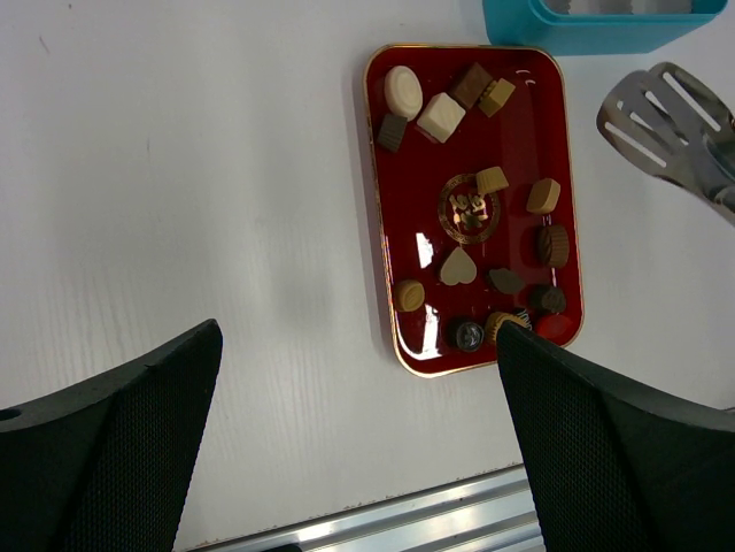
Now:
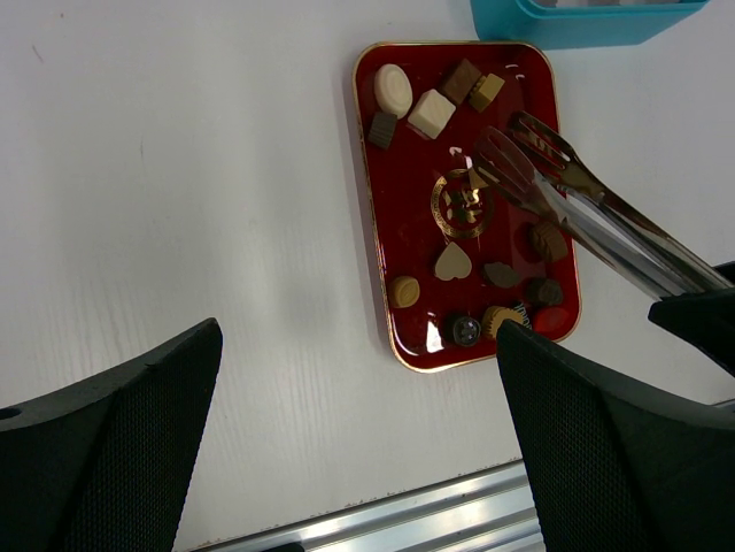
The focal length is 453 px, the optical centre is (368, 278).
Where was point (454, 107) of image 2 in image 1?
[464, 111]
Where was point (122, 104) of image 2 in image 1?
[129, 98]
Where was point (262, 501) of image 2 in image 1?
[261, 503]
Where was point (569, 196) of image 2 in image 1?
moved
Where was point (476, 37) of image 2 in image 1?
[487, 41]
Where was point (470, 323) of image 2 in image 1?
[473, 329]
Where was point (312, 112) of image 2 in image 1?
[322, 112]
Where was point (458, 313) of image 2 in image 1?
[462, 318]
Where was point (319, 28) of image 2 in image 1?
[331, 27]
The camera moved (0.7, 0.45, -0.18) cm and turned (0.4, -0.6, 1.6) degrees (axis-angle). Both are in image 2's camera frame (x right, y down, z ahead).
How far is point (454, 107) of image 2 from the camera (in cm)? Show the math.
Same point in image 1: (464, 111)
Lens distortion: small
With the camera's turn undone = (464, 111) rotated by (-0.4, 0.6, -1.6) degrees = (464, 112)
Parallax in x = 464 - 454 = 10 px
Pixels from centre = 464 - 368 = 96 px
Depth = (focal length · move right - pixels from centre · move ahead) / parallax = (453 · 0.7 - 96 · (-0.18)) / 10 = (317.1 - (-17.28)) / 10 = 334.38 / 10 = 33.4 cm
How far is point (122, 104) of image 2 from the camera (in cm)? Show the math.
Same point in image 1: (129, 98)
Lens distortion: small
With the camera's turn undone = (129, 98) rotated by (-0.4, 0.6, -1.6) degrees = (131, 109)
Parallax in x = 131 - 122 = 9 px, too small to triangulate
Depth ≈ 28.7 cm
